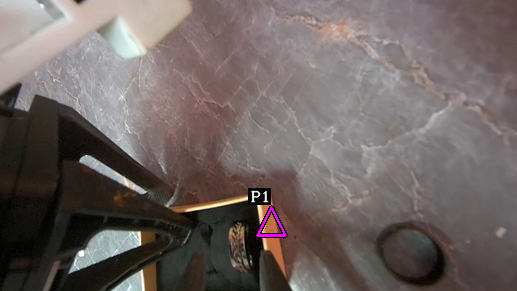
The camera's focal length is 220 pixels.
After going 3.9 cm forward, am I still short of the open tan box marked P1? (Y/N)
N
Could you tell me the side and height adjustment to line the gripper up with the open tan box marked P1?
right: 2.2 cm, up: 0.4 cm
